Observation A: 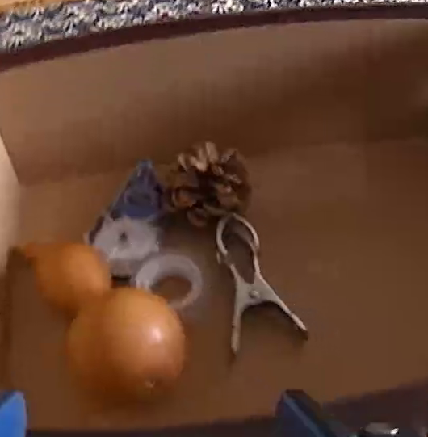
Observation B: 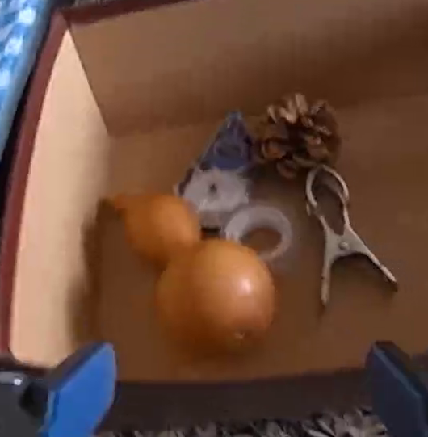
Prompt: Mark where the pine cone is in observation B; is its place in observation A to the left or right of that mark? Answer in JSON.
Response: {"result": "left"}

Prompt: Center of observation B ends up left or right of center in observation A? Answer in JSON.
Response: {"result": "left"}

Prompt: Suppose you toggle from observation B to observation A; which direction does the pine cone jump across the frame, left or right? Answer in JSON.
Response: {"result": "left"}

